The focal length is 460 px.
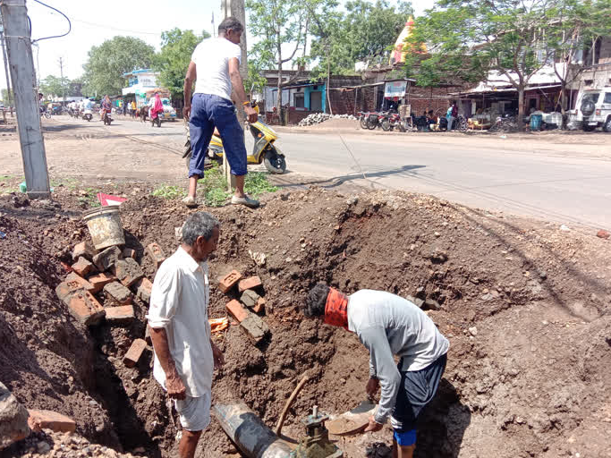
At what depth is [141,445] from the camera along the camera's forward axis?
3716mm

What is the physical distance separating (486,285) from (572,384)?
1.15m

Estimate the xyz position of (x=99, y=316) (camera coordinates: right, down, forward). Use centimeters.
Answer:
(-183, 77, 408)

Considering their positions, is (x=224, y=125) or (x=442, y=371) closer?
(x=442, y=371)

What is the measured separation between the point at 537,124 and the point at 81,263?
78.5ft

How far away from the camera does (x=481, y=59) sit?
22.5m

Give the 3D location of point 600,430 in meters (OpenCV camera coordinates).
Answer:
(1.69, 1.15, 2.68)

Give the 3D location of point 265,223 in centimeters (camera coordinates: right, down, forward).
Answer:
(-44, -6, 509)

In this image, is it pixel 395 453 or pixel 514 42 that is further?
pixel 514 42

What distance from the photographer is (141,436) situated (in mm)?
3742

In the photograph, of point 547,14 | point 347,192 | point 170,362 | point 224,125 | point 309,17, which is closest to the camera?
point 170,362

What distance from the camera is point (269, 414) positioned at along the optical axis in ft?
13.3

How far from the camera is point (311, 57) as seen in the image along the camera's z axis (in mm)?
32763

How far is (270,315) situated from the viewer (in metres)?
4.45

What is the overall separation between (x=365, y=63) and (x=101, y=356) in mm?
44031

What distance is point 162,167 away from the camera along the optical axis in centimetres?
905

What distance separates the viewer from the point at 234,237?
195 inches

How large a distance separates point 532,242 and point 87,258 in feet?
14.3

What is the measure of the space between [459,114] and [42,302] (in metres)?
29.6

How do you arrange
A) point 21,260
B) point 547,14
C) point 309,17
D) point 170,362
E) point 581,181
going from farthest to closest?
point 309,17 → point 547,14 → point 581,181 → point 21,260 → point 170,362

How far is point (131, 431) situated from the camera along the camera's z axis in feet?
12.3

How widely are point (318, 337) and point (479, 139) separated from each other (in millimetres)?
16940

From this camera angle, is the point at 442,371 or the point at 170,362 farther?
the point at 442,371
